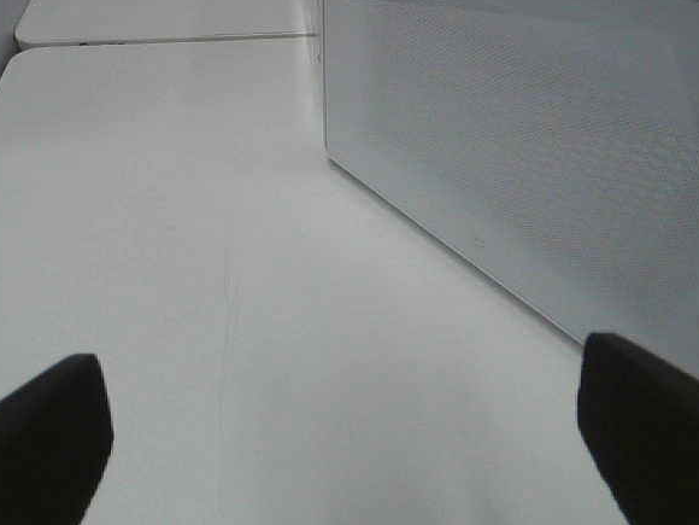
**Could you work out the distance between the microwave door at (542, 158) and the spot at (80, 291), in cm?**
33.6 cm

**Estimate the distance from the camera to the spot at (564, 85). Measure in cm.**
30.2 cm

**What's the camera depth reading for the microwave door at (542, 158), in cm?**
33.9 cm

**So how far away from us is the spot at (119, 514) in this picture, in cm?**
34.8 cm

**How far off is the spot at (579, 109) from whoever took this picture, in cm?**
30.4 cm

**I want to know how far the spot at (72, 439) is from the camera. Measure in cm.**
10.7 cm

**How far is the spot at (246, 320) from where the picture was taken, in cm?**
42.9 cm

